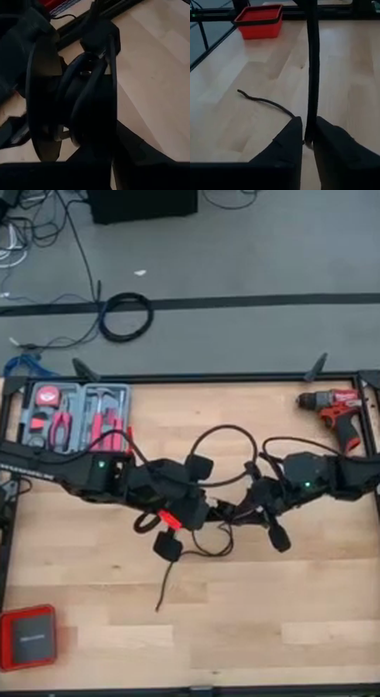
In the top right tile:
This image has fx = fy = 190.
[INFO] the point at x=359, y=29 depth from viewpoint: 17.9 inches
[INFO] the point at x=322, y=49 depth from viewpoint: 16.1 inches
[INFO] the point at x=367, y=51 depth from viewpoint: 15.0 inches
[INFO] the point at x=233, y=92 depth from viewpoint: 13.4 inches
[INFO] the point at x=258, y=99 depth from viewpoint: 12.4 inches
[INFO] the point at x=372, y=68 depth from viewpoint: 13.4 inches
